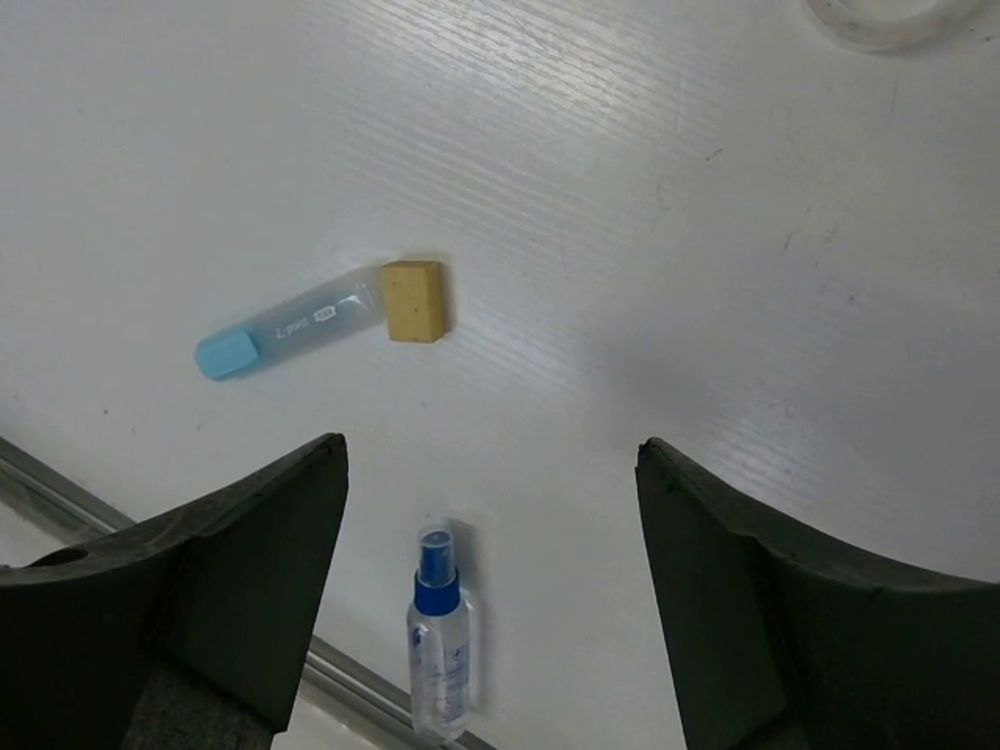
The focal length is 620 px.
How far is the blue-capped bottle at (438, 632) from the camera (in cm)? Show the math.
Actual size: about 3.1 cm
Edges: (408, 634), (469, 631)
Size in pixels = sqrt((469 - 408)^2 + (634 - 631)^2) = 61 px
Depth = focal length * actual size / size in pixels = 620 * 3.1 / 61 = 31.5 cm
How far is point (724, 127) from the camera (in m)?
0.200
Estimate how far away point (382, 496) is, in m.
0.315
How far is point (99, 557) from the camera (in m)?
0.076
